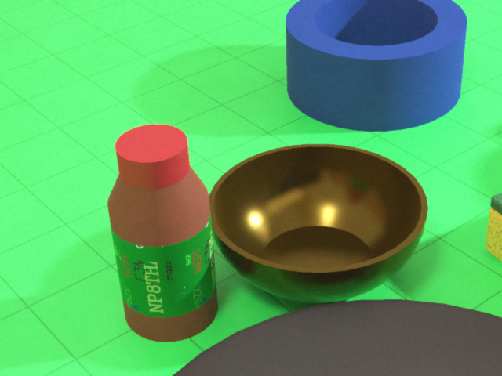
Operator: From where this photo was taken, how far away is the bottle at (162, 236)?
Robot: 394 millimetres.
Operator: Compare the depth of pixel (107, 222) and pixel (191, 181); which is closer to the camera?
Robot: Pixel (191, 181).
Operator: What's the depth to the bowl at (318, 220)?
Robot: 488 millimetres.
Operator: Please estimate how far the bowl at (318, 220) lies from the bottle at (162, 236).
Robot: 118 millimetres.
